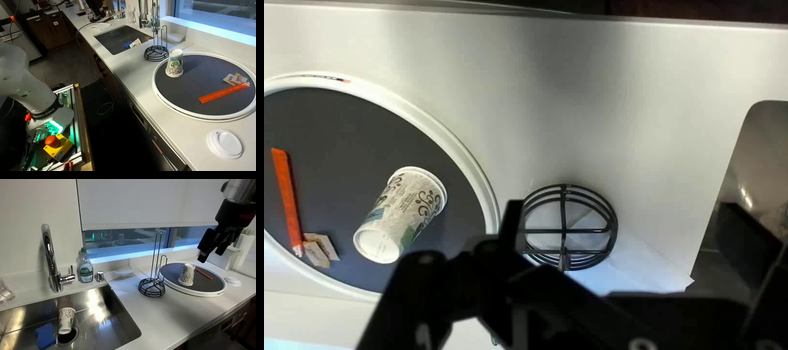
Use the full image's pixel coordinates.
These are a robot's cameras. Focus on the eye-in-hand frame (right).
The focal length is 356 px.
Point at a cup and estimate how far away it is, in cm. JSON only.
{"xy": [402, 213], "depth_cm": 47.2}
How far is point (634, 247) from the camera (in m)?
0.596
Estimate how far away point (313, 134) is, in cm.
52.4
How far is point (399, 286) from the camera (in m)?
0.096
